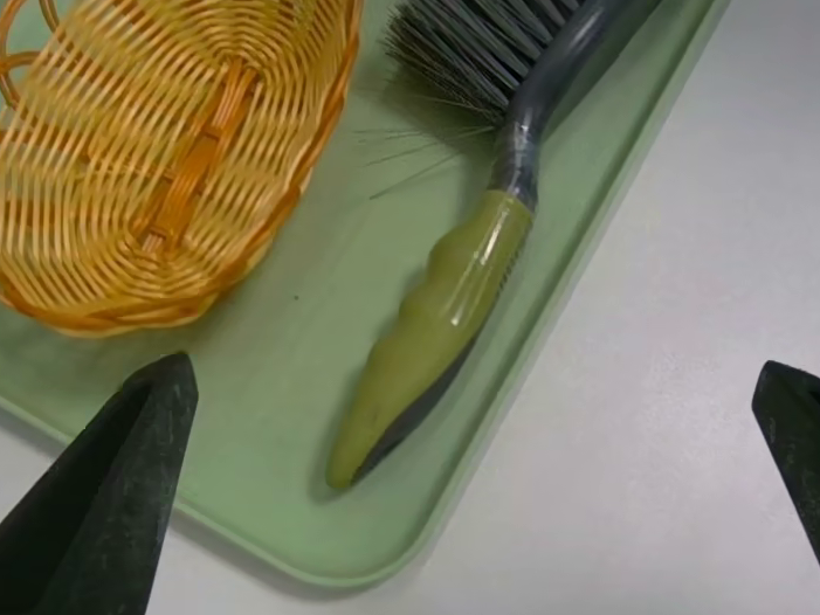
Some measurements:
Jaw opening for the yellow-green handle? 2.6 cm
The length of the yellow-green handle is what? 11.5 cm
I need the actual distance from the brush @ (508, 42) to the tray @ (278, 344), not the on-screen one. 13.8 cm
